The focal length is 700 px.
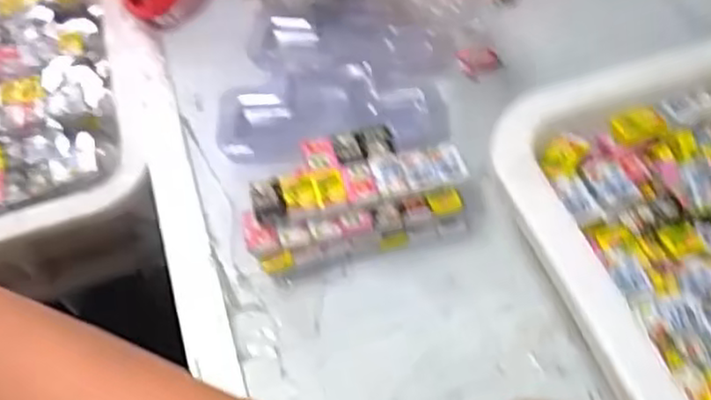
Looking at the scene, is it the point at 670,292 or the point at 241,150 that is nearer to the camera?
the point at 670,292

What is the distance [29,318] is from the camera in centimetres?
29.9

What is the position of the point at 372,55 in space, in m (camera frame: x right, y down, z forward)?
(0.012, -0.098, 0.475)

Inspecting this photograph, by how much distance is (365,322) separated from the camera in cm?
36.9

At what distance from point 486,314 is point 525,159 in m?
0.09

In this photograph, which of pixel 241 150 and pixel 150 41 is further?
pixel 150 41

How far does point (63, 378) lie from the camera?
0.28 metres

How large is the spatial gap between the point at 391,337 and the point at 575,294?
0.339ft

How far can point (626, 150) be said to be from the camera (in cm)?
36.2

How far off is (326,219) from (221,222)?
0.07 meters

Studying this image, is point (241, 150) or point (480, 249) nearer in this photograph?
point (480, 249)

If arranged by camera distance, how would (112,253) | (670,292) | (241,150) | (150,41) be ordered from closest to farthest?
1. (670,292)
2. (241,150)
3. (150,41)
4. (112,253)

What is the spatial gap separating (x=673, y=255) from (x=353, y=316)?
0.16m

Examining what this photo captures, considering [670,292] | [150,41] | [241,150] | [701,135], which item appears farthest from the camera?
[150,41]

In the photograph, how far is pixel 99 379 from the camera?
0.923 ft

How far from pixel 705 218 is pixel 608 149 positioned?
0.06 metres

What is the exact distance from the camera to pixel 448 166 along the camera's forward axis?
38.1 centimetres

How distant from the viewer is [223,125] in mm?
450

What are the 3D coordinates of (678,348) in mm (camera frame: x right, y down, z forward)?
(137, 63, 295)

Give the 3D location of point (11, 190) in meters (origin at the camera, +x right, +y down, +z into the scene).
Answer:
(-0.251, -0.007, 0.507)

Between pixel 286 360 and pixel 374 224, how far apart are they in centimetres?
8.6

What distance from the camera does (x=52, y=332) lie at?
0.30 m

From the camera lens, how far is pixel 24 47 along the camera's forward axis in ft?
1.88
